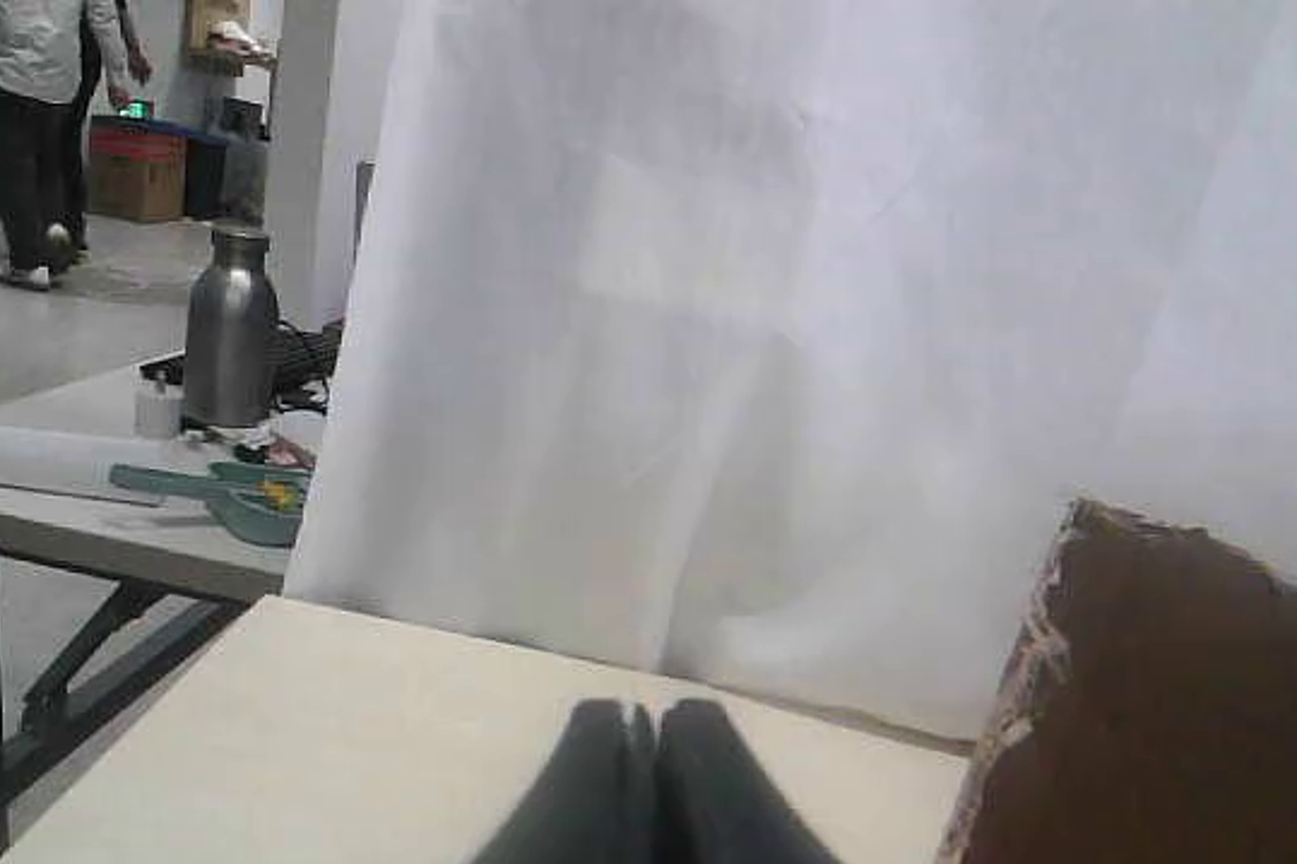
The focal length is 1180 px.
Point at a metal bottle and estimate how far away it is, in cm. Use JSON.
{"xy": [232, 306], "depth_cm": 92.1}
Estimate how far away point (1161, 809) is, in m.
0.490
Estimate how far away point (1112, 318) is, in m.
0.651
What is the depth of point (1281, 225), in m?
0.629
